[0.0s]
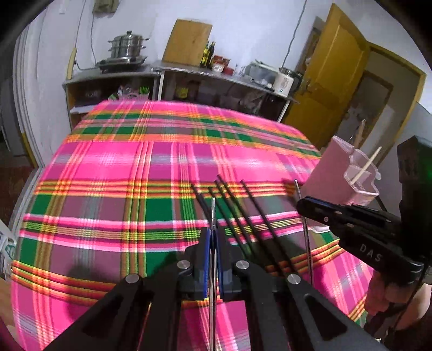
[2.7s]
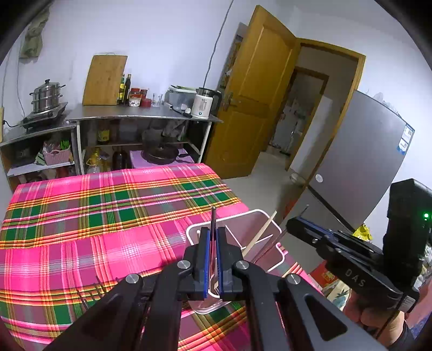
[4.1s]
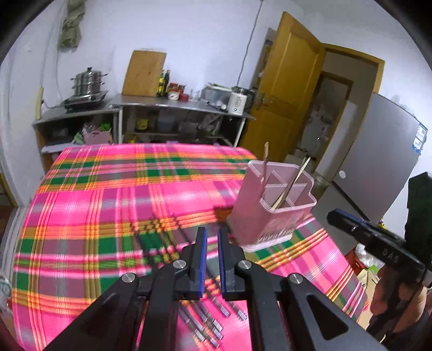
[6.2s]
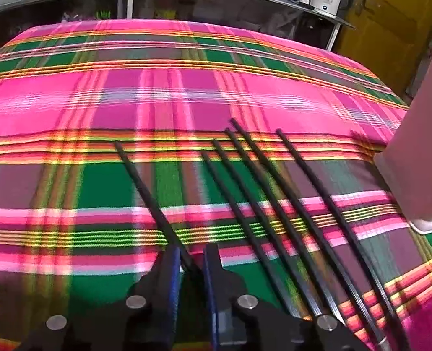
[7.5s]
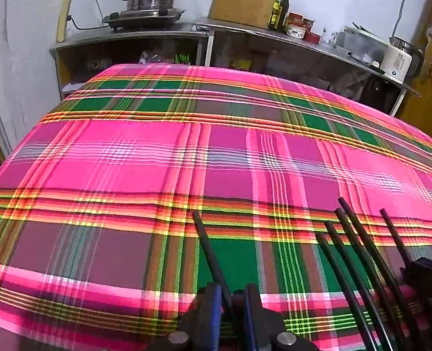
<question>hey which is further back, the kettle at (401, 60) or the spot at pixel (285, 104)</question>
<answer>The kettle at (401, 60).</answer>
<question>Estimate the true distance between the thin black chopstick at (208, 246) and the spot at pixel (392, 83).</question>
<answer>~61.2 in.</answer>
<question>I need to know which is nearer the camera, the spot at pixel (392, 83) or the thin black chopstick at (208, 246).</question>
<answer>The thin black chopstick at (208, 246).</answer>
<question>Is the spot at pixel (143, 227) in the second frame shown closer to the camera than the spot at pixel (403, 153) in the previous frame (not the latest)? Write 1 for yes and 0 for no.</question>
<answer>0</answer>
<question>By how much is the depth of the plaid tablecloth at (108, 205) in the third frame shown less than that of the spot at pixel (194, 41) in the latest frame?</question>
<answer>26.6 in.</answer>
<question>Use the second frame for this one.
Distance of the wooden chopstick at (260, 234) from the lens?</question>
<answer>~8.8 in.</answer>
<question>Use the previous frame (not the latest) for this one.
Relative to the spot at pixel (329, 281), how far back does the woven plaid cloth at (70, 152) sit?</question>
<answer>~0.8 in.</answer>
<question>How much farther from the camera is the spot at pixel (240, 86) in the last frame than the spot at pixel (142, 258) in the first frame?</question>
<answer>8.0 in.</answer>
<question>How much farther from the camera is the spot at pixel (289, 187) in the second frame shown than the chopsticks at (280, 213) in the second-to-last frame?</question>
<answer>88.7 in.</answer>
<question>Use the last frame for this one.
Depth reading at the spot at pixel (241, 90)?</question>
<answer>~13.6 in.</answer>
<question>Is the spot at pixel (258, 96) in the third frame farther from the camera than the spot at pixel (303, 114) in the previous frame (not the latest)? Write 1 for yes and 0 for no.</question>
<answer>1</answer>
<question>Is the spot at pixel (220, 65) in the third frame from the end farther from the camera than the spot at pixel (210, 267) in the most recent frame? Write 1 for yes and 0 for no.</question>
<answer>1</answer>
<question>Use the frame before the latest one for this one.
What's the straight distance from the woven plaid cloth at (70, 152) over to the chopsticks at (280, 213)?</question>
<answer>~5.7 in.</answer>
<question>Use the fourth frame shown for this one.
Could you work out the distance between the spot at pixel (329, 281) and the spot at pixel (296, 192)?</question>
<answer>~2.6 in.</answer>
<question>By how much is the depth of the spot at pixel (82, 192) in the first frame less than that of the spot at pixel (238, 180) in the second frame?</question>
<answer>75.1 in.</answer>
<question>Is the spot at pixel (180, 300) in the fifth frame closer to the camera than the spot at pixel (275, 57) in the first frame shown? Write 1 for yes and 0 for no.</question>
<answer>1</answer>
